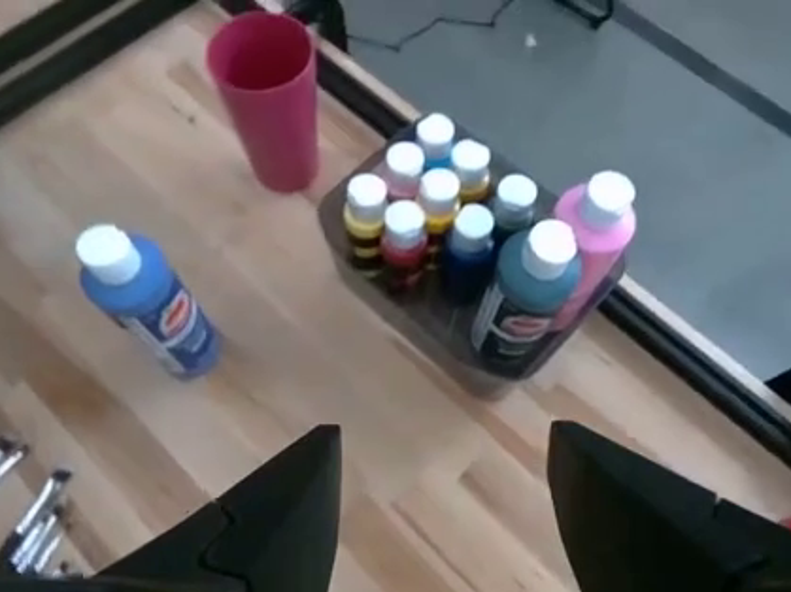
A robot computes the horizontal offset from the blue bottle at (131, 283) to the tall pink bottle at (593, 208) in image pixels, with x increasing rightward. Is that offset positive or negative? Positive.
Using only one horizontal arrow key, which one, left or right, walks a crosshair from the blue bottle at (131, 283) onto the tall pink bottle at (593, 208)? Right.
